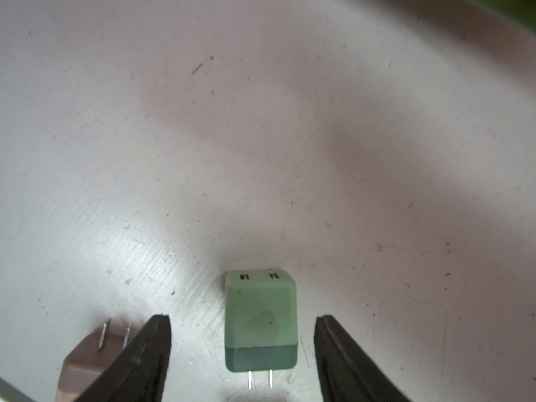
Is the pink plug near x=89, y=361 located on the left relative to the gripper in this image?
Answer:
yes
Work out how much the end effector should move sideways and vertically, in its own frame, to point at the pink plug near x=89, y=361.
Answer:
left by 3.3 inches, then down by 1.5 inches
